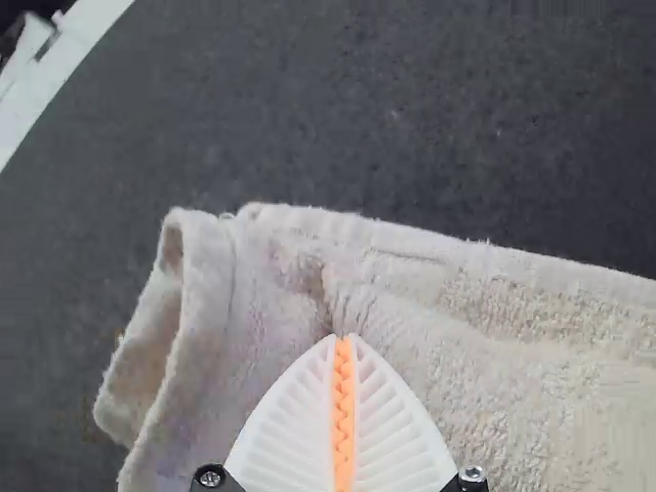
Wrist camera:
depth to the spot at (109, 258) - 11.0 inches
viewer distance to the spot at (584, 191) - 7.1 inches
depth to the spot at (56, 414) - 9.6 inches
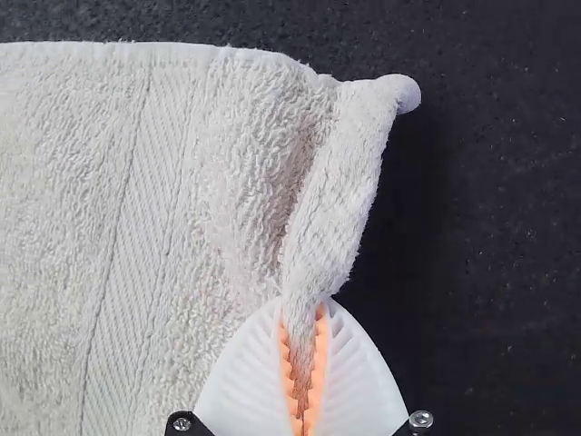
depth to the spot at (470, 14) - 5.7 inches
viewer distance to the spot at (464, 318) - 5.2 inches
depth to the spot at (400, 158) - 5.6 inches
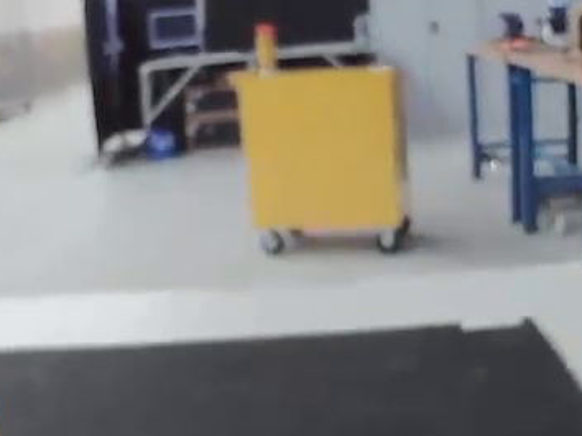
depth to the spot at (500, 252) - 153.1 inches
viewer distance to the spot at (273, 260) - 156.4 inches
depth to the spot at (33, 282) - 150.1 inches
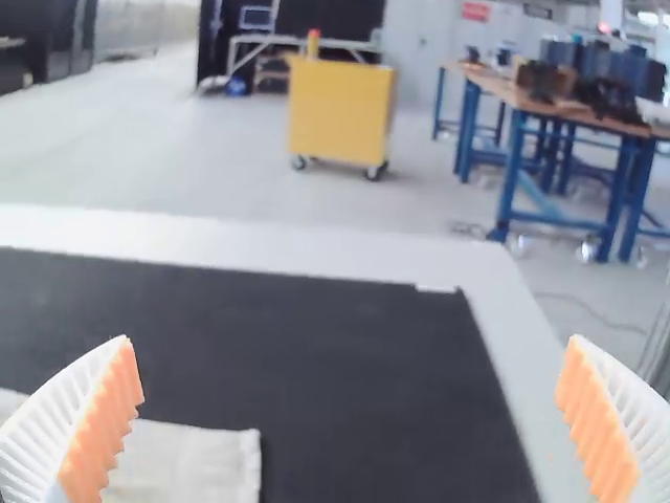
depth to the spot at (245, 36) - 240.6 inches
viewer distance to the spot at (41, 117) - 194.3 inches
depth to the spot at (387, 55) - 246.2 inches
